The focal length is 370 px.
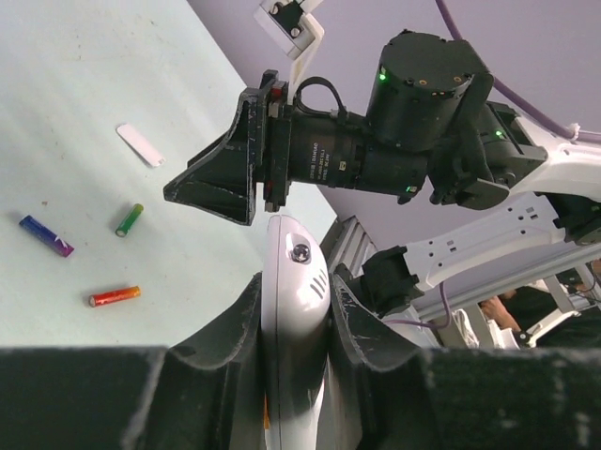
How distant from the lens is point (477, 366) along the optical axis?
33mm

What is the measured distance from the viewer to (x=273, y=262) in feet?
0.354

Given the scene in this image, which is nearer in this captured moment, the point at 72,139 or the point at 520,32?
the point at 72,139

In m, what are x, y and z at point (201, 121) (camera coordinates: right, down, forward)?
(-0.157, -0.164, 0.561)

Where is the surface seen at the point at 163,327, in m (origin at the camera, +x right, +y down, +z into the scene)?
(-0.134, 0.095, 0.348)

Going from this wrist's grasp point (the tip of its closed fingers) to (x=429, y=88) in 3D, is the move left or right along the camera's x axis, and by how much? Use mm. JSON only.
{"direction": "right", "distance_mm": 73}

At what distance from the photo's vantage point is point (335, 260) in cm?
69.6

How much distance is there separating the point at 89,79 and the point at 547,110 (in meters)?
0.743

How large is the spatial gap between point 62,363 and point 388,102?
0.226m

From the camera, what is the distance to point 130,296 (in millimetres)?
328

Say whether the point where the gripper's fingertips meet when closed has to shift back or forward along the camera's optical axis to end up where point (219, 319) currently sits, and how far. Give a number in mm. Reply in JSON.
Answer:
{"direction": "back", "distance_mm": 52}

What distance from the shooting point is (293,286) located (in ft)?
0.335

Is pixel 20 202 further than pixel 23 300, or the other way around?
pixel 20 202

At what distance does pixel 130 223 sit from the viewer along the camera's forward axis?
0.363 m

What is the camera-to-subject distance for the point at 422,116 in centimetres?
22.6

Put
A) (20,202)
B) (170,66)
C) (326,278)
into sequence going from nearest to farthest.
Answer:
1. (326,278)
2. (20,202)
3. (170,66)

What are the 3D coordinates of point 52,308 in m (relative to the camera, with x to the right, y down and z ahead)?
(-0.194, 0.062, 0.280)

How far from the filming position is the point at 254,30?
0.772 meters

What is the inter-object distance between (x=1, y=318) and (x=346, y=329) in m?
0.276

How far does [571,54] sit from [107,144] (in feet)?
2.441

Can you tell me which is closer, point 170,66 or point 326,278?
point 326,278

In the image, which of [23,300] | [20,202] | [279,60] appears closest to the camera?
[23,300]

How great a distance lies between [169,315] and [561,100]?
0.741m

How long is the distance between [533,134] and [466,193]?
3.48 inches

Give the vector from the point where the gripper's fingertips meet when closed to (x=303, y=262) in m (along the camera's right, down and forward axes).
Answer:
(0.002, -0.008, -0.040)

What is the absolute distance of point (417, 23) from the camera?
67.9 centimetres

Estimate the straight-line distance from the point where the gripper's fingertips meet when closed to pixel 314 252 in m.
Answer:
0.036
